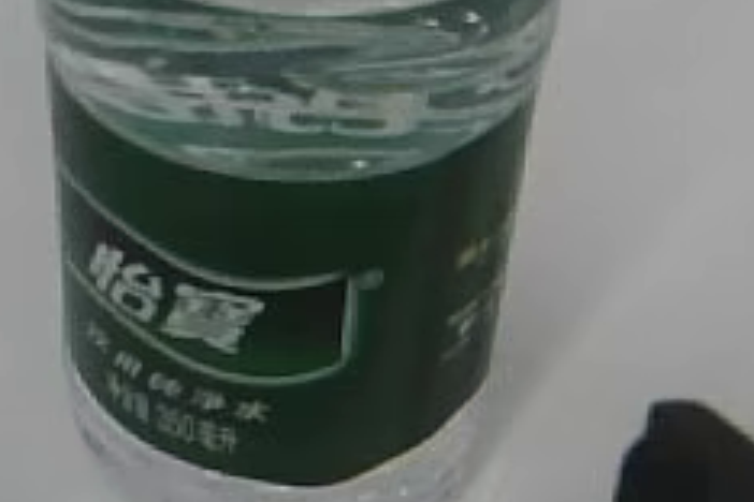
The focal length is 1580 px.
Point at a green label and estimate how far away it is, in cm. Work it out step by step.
Position in the image: (285, 333)
Edge pixels: (67, 278), (498, 305)
Apparent size = √((498 - 67)² + (305 - 278)²) = 432 px
Actual size ≈ 5.4 cm
Depth = focal length × actual size / apparent size = 1580 × 5.4 / 432 = 19.8 cm
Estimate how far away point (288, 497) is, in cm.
20.2
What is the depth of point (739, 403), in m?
0.241
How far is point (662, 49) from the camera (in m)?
0.303
